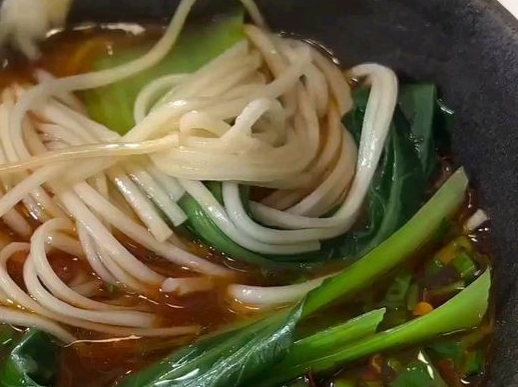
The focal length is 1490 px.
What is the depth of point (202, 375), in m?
0.338
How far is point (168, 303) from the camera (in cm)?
37.0
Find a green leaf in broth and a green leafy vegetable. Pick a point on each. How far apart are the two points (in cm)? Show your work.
Green leaf in broth: pixel (173, 63), depth ≈ 40.3 cm
Green leafy vegetable: pixel (168, 376), depth ≈ 34.1 cm
Difference across the image ≈ 8.0 cm
Depth difference = 40.3 - 34.1 = 6.2 cm
Distance = sqrt(difference across the image^2 + depth difference^2) = sqrt(8.0^2 + 6.2^2) = 10.1 cm
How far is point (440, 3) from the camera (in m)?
0.368
